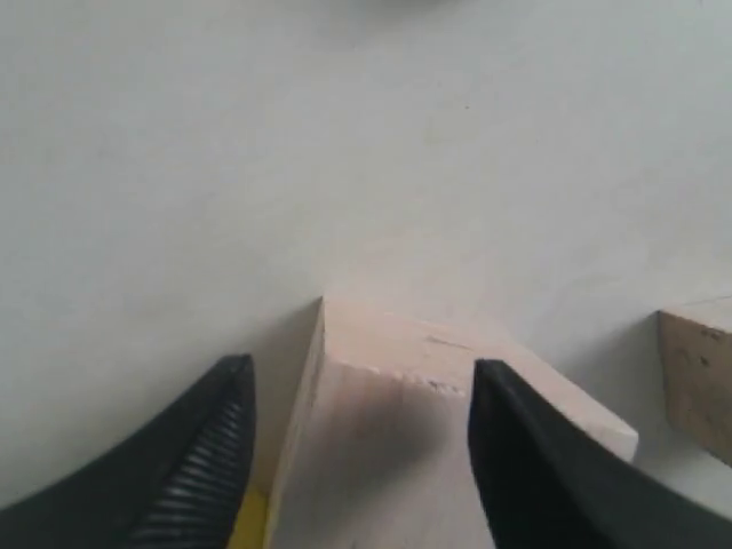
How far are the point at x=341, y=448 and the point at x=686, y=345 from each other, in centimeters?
14.0 centimeters

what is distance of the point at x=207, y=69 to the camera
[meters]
0.197 meters

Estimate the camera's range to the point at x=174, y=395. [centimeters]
20.9 centimeters

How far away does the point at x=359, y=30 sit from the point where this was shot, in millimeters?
200 millimeters

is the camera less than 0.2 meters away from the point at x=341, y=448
yes

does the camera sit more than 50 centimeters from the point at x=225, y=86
no

